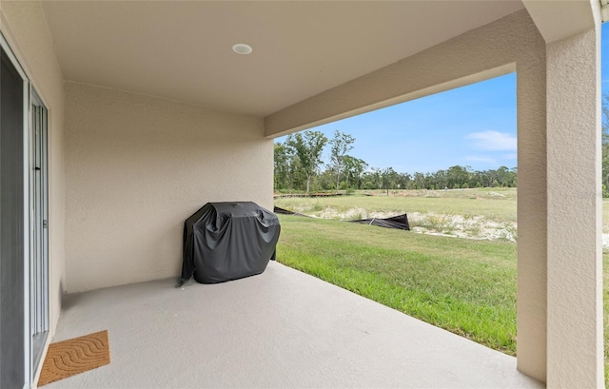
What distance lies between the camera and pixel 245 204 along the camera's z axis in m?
4.29

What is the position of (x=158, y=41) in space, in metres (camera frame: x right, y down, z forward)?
(-1.26, -1.32, 2.32)

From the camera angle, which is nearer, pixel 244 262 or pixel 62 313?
pixel 62 313

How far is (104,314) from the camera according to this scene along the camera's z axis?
279 centimetres

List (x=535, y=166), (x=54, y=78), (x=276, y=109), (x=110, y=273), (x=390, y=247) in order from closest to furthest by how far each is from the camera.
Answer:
1. (x=535, y=166)
2. (x=54, y=78)
3. (x=110, y=273)
4. (x=276, y=109)
5. (x=390, y=247)

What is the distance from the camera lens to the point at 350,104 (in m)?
3.19

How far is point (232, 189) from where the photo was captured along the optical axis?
4.56 meters

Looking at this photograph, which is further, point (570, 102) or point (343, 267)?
point (343, 267)

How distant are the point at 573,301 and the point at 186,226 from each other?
415 cm

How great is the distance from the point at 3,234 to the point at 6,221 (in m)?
0.09

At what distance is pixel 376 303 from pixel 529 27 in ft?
9.49

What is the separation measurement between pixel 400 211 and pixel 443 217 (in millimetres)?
1144

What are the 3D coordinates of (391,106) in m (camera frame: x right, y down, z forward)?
(0.98, -0.99, 3.02)

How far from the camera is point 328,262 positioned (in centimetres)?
523

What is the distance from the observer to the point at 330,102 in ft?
11.4

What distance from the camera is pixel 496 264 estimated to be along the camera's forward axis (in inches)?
191

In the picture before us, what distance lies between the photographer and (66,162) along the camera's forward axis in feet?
10.8

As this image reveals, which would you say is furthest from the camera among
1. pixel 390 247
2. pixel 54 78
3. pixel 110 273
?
pixel 390 247

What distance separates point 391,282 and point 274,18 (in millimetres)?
3811

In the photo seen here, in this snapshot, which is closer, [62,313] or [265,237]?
[62,313]

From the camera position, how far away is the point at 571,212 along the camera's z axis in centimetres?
165

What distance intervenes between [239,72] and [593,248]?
3.24 metres

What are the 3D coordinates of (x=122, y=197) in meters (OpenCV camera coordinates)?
(-2.48, 0.04, 3.65)
